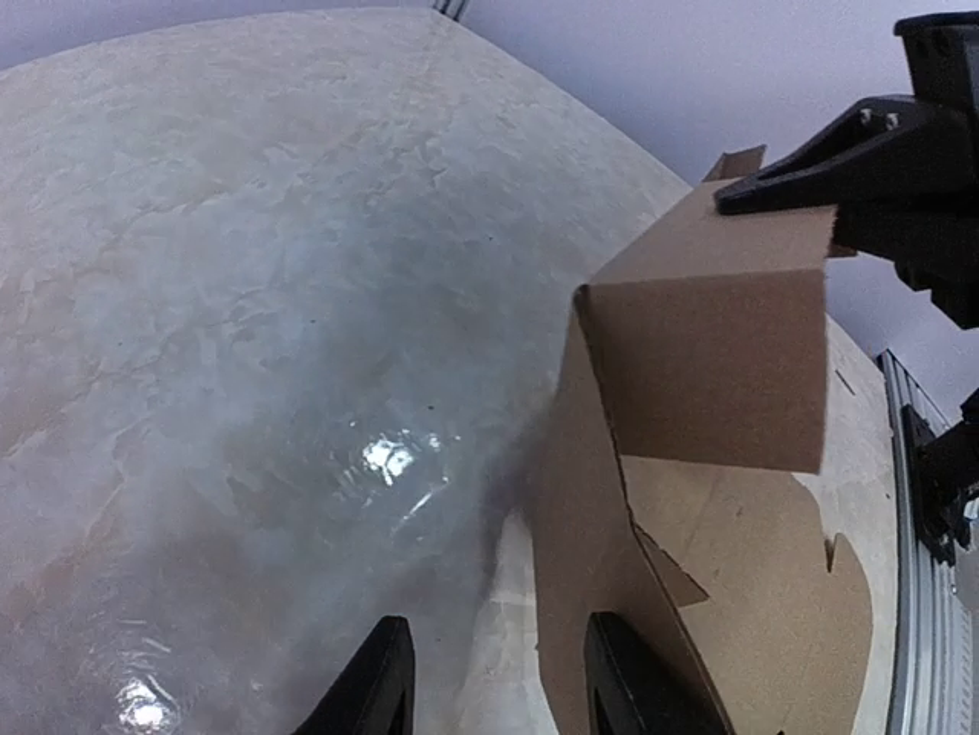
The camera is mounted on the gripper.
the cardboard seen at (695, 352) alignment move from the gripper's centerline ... 4cm to the right, then 4cm up
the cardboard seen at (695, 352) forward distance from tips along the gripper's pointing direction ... 4cm
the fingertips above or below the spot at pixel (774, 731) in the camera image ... above
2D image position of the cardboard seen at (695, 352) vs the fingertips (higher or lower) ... higher
